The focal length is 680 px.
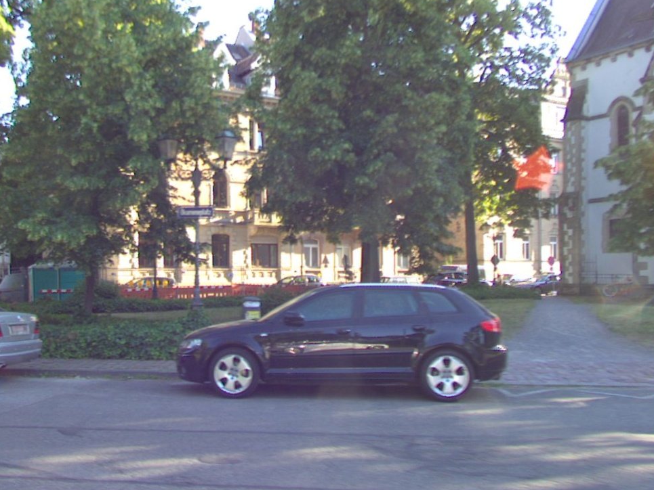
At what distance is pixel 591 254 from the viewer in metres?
37.6

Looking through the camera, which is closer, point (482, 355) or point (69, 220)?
point (482, 355)

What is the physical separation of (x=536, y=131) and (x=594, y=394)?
25.7 meters

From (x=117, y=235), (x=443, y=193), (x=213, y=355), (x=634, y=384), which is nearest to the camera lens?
(x=213, y=355)

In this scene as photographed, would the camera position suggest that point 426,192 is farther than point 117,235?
Yes

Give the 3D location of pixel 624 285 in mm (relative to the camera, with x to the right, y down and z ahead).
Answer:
(14448, 1990, 35867)

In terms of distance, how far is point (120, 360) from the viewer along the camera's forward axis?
449 inches

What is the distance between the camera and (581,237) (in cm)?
3730

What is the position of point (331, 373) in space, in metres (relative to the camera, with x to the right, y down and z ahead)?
(0.04, 1.50, 8.21)

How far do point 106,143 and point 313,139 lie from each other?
27.6ft

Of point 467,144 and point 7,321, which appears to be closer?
point 7,321

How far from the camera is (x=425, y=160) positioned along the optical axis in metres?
16.0

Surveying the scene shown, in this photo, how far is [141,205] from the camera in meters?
11.9

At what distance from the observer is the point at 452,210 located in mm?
19006

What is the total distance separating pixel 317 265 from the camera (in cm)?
4968

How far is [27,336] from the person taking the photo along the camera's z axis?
9609 millimetres

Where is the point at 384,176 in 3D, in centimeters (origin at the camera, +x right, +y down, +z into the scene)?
(128, -152, 1606)

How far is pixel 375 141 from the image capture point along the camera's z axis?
16.1m

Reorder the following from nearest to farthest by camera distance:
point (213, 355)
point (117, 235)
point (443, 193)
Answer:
point (213, 355) → point (117, 235) → point (443, 193)

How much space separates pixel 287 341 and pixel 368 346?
97 cm

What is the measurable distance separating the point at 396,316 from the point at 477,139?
12.7 metres

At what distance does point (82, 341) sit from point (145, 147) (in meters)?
3.57

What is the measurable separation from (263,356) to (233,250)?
37379mm
